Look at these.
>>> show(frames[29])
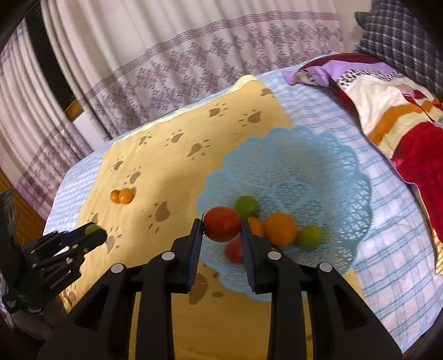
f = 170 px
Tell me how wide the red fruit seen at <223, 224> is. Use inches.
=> 1.0 in
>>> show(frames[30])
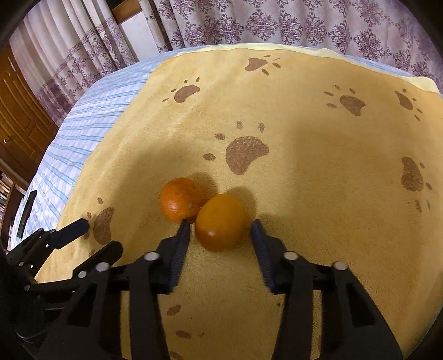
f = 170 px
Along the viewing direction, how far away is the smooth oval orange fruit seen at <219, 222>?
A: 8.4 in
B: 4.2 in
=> B
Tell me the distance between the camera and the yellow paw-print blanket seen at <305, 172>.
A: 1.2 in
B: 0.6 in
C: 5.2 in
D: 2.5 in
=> C
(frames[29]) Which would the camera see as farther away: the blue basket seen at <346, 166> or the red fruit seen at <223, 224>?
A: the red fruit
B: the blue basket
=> B
